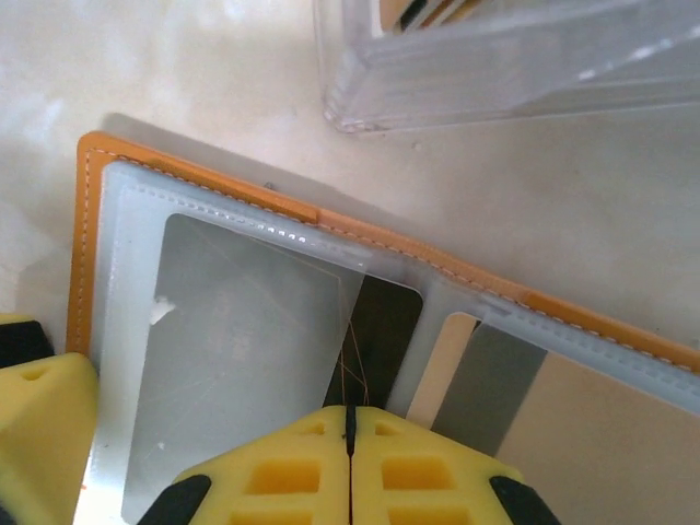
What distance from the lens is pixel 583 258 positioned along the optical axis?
8.1 centimetres

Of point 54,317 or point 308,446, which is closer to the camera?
point 308,446

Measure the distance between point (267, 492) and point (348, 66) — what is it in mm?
79

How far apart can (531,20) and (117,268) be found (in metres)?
0.10

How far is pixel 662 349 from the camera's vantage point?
0.259ft

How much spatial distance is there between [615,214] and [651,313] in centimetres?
2.0

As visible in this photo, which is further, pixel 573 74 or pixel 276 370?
pixel 276 370

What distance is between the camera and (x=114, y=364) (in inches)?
4.29

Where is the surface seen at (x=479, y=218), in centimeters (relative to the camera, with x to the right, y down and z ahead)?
(2.5, -1.0, 8.4)

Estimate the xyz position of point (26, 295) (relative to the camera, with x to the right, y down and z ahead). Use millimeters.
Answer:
(-93, 8, 122)

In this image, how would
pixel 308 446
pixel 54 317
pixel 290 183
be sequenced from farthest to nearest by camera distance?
pixel 54 317 → pixel 290 183 → pixel 308 446

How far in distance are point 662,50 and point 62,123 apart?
0.13 m

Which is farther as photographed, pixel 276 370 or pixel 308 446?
pixel 276 370

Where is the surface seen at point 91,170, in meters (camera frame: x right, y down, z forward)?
(-0.062, -0.023, 0.103)

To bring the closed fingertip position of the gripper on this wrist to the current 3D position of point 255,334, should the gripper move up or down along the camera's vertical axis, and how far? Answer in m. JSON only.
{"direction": "up", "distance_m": 0.020}

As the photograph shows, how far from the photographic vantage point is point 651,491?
0.283ft

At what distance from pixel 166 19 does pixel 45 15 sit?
3.3cm

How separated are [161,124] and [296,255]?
4.5 centimetres

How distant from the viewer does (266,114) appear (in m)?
0.09

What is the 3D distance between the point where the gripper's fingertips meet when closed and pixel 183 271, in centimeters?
5.2

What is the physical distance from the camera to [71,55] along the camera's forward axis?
100 millimetres

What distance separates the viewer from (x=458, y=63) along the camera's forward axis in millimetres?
79

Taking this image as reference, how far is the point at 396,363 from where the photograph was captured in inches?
3.51

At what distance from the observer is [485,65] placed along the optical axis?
0.08 meters

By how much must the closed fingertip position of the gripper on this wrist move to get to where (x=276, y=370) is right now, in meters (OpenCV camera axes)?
(-0.018, -0.011, 0.007)

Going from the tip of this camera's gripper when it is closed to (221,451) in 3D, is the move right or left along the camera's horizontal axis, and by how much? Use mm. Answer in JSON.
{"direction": "left", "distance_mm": 34}

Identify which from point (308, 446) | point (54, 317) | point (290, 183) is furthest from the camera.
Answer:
point (54, 317)
